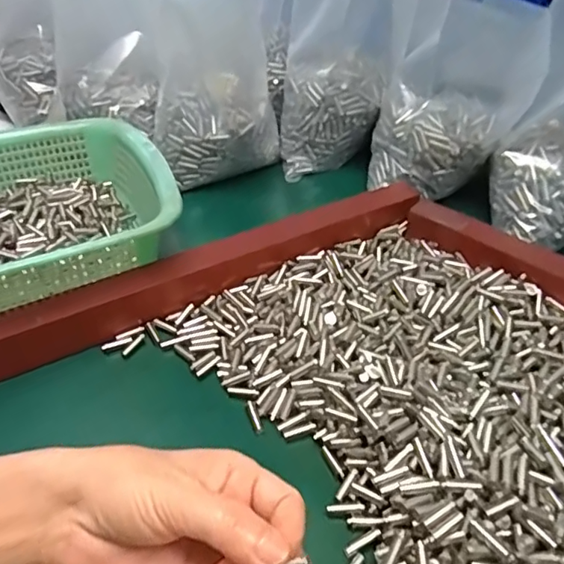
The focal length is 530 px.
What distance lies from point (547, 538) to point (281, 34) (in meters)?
0.527

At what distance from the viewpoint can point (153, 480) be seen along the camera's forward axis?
239 millimetres

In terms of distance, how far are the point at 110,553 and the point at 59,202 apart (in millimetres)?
315

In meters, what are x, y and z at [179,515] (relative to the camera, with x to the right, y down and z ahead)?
(-0.042, 0.094, 0.232)

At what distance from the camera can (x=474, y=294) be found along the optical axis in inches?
16.48

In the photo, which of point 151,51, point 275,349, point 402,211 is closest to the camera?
point 275,349

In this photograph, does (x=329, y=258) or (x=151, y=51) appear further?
(x=151, y=51)

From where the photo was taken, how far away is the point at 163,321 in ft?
1.341

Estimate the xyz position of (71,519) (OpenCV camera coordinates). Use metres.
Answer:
(-0.091, 0.101, 0.245)

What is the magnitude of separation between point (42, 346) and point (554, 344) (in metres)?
0.360

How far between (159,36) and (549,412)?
49.2cm

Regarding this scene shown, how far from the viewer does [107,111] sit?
0.529m

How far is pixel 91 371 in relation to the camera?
38.7 centimetres

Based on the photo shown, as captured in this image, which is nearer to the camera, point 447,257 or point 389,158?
point 447,257

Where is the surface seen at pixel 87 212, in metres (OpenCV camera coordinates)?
(-0.173, -0.064, 0.464)

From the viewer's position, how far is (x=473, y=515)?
286 mm

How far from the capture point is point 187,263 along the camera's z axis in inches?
15.97

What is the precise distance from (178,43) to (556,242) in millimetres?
425

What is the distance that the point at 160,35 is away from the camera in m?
0.533

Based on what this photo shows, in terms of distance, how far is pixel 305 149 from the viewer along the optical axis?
1.840 feet

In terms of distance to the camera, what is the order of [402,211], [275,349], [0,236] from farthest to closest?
[402,211]
[0,236]
[275,349]

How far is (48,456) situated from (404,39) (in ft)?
1.426

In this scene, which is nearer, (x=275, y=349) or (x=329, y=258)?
(x=275, y=349)
